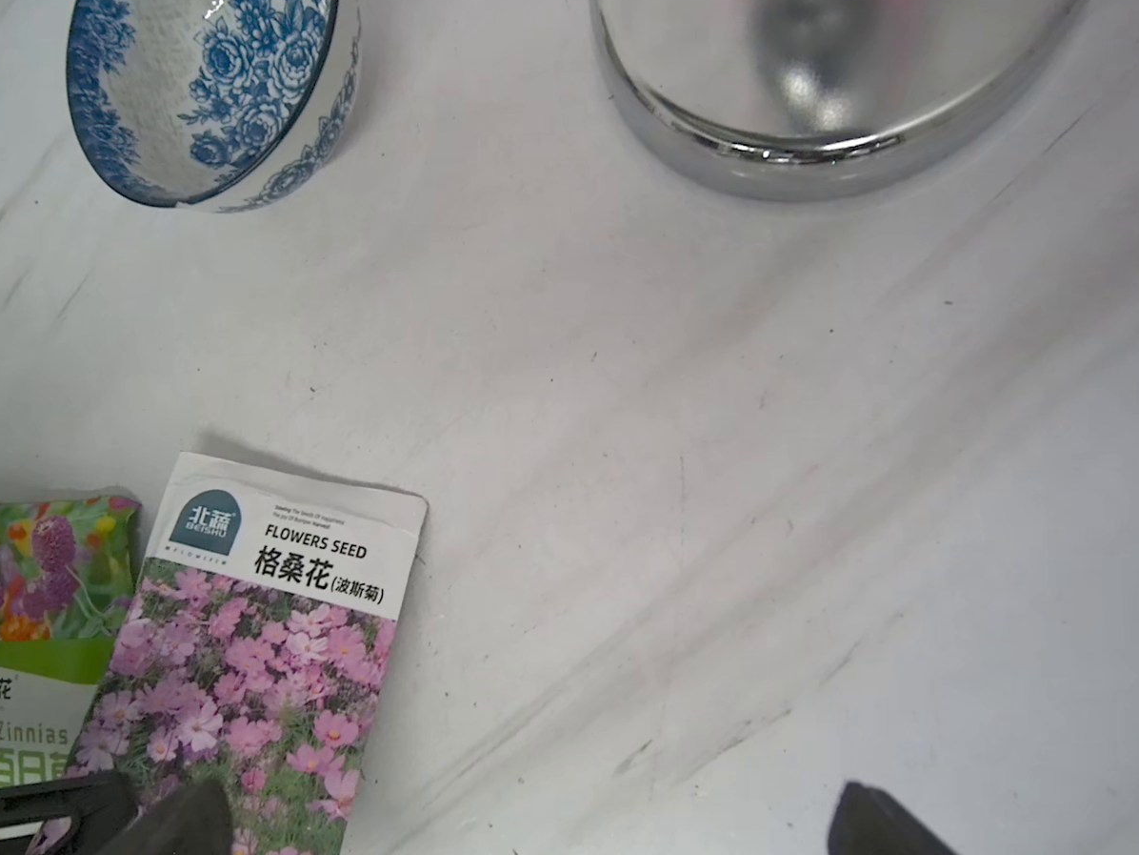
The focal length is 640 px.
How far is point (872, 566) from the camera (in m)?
0.195
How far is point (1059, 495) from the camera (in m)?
0.181
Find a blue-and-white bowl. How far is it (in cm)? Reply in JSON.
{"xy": [213, 23], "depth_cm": 26.3}
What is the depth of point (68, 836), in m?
0.163
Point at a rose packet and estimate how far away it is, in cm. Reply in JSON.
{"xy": [239, 690], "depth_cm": 23.4}
